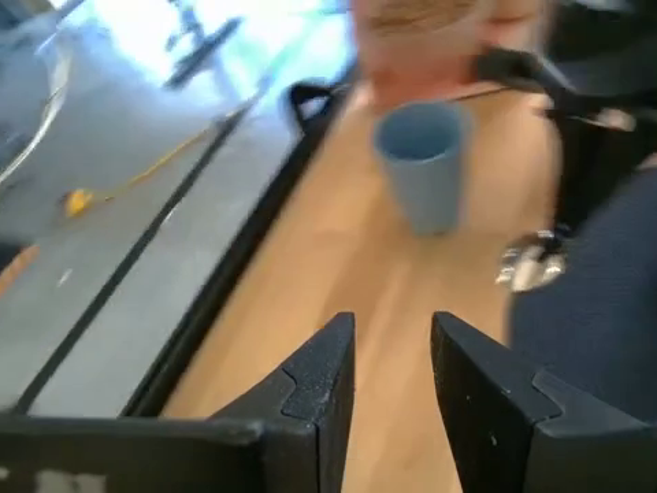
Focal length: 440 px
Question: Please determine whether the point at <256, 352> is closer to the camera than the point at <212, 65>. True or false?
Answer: True.

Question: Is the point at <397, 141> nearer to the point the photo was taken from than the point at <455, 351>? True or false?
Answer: False.

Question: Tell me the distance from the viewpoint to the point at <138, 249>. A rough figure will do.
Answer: 187 centimeters.

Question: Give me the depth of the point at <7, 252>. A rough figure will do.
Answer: 214 centimeters.

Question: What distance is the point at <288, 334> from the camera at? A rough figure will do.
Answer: 39 centimeters.

